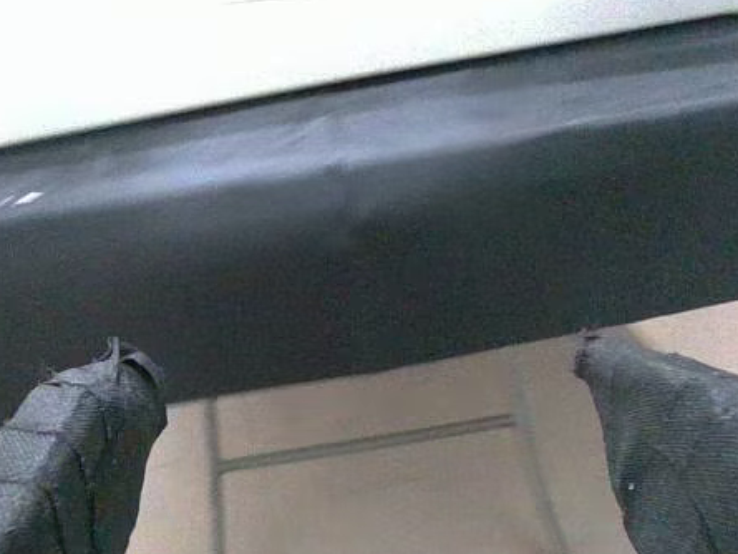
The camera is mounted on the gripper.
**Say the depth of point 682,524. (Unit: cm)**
7.9cm

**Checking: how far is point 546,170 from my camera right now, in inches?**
10.5in

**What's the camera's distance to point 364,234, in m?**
0.262m

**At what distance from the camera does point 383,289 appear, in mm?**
274mm

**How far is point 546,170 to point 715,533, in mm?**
207mm

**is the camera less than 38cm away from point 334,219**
Yep

